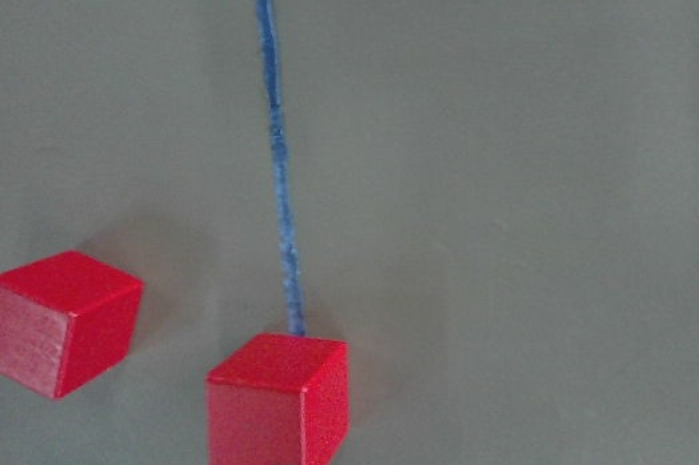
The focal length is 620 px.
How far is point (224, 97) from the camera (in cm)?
31.4
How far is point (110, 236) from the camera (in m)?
0.341
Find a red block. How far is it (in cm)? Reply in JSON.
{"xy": [70, 307], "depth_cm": 29.5}
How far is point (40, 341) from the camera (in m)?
0.296
